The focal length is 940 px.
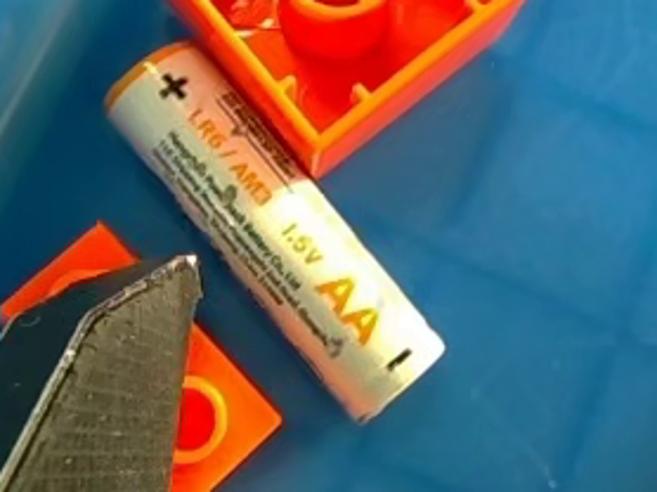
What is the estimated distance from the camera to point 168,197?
0.131 meters

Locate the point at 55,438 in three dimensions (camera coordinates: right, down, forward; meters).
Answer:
(-0.020, 0.014, 0.069)

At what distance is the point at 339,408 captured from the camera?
0.419 feet

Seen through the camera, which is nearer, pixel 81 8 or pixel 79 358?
pixel 79 358

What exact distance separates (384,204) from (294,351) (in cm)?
2.4

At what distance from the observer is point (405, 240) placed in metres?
0.132

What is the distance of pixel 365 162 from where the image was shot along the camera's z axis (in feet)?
0.436

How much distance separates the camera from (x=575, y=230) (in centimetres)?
13.3

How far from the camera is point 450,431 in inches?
5.05

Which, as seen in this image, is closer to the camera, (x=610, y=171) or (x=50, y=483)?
(x=50, y=483)

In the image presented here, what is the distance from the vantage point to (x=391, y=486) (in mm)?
127

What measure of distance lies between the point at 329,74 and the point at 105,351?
0.063m

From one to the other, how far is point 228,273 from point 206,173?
15 mm

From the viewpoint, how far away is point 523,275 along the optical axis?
13.2cm

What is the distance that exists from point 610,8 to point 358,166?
46 mm

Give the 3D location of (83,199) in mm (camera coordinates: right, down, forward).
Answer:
(-33, -6, 129)

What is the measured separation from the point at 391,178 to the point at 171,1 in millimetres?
39

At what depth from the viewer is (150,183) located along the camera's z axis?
0.131m

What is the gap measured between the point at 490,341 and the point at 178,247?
4.5 centimetres

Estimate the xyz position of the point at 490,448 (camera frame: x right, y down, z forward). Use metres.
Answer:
(0.022, 0.028, 0.128)

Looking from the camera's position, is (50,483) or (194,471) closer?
(50,483)
